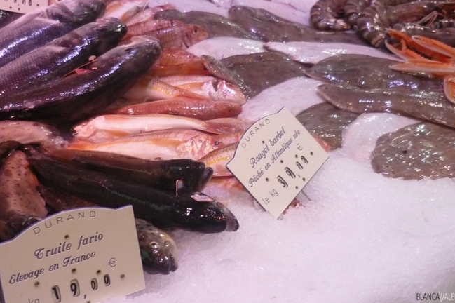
<question>Now find how far the silver fish near 14,42 is from the flatfish near 368,73. [mm] Roughly is fine.</question>
<answer>572 mm</answer>
<question>What depth would a depth sensor at the camera report for the price tag near 276,160, in mm? Roughly is fine.</question>
<answer>726 mm</answer>
<question>The price tag near 276,160 width, in mm? Roughly is fine.</question>
<answer>117 mm</answer>
<question>Work out how far the flatfish near 368,73 is from the camera's viewpoint. [mm] Roughly is fine.</question>
<answer>1001 mm</answer>
<question>From the camera, how far is the whole fish near 47,96, in mm? Roughly is fine.</question>
<answer>812 mm</answer>
<question>Depth estimate for the silver fish near 14,42, please. [mm] Roughly is fine.</question>
<answer>923 mm</answer>
